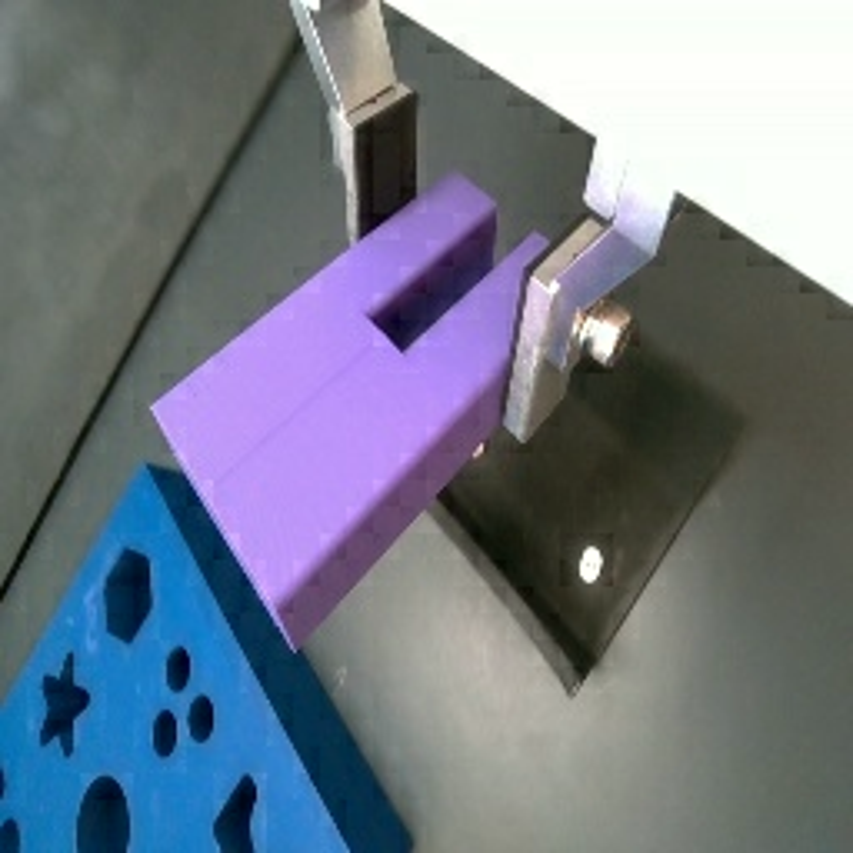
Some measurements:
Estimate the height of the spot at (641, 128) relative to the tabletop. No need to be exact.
21cm
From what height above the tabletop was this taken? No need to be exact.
28cm
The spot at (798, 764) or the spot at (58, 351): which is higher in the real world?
The spot at (58, 351)
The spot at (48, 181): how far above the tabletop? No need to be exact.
8cm
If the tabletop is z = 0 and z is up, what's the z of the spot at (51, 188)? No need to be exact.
7cm
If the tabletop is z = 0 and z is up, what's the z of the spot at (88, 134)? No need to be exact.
7cm
